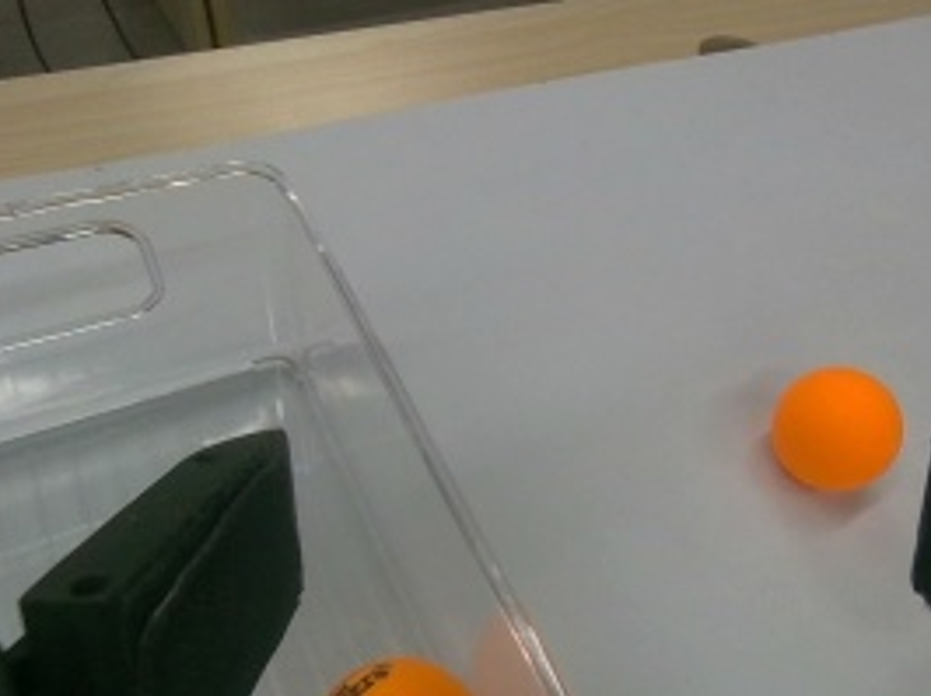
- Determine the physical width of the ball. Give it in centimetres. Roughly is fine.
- 4 cm
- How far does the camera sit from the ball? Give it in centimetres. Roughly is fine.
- 23 cm
